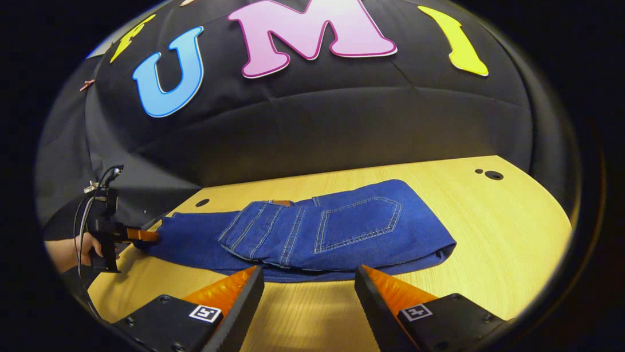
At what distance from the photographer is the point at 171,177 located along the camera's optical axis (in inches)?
23.70

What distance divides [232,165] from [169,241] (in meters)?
0.321

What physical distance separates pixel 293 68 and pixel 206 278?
501mm

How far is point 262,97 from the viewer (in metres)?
0.394

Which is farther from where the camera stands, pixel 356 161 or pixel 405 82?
pixel 356 161

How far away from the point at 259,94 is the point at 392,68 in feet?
1.037

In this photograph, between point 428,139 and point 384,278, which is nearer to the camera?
point 384,278

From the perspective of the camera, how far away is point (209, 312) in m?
0.054

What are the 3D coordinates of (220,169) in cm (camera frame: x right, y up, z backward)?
(-30.1, 2.9, -55.1)

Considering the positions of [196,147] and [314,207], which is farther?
[196,147]

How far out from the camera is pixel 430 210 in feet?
0.756

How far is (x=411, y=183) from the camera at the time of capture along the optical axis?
1.185 feet

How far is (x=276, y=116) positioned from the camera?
0.422 meters

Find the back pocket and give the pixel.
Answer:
(360,222)

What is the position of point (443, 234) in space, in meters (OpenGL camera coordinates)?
(0.166, -0.079, -0.176)

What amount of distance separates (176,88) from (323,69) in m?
0.413

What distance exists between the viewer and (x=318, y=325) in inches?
5.16

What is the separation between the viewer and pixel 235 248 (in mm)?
231

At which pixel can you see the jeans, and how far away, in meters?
(302,237), 0.249 meters

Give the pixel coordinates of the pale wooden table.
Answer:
(497, 225)
